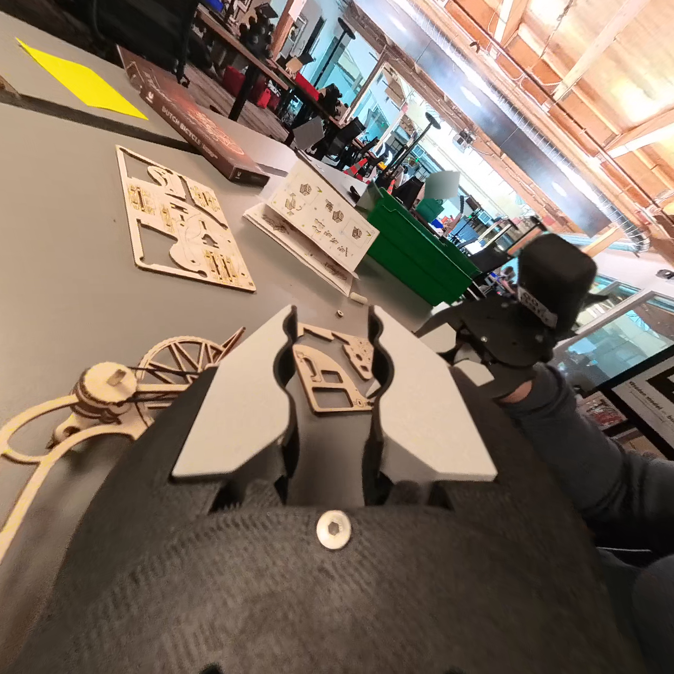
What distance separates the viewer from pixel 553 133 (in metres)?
4.559

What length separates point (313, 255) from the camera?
1.262ft

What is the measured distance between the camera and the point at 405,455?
0.068m

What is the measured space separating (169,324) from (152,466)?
13.2cm

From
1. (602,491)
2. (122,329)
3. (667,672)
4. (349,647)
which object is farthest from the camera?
(602,491)

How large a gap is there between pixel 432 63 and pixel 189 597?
7.113m

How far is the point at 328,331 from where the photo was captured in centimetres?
28.6

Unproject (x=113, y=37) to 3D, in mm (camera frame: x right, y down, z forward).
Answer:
(-1100, -1477, 1393)

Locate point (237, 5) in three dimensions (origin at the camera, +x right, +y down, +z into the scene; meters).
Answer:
(-1.398, -4.643, 3.960)

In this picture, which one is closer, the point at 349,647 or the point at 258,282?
the point at 349,647

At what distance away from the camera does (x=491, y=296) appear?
0.893 ft

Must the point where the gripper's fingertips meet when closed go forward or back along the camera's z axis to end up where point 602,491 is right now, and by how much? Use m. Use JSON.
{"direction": "forward", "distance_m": 0.161}

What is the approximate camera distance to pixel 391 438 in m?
0.071

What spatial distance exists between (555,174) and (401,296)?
642.6cm

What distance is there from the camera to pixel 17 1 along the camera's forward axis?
1.843 m

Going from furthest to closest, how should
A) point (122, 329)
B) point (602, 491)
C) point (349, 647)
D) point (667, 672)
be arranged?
point (602, 491) → point (667, 672) → point (122, 329) → point (349, 647)

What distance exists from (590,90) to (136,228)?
656.9cm

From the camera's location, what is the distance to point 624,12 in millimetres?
2717

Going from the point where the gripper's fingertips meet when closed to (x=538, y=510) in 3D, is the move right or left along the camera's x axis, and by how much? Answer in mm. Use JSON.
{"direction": "right", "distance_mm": 40}

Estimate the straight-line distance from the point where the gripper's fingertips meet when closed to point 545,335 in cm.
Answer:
19.6

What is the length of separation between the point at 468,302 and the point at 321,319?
0.483ft

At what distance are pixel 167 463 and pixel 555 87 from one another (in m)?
6.734

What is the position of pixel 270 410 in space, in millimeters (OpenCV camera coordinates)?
(-18, 20, 78)

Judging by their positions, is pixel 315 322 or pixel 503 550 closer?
pixel 503 550

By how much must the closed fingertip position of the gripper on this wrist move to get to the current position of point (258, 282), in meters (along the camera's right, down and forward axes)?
(-0.075, -0.037, 0.118)

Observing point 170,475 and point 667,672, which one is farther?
point 667,672

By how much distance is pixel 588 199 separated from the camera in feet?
16.271
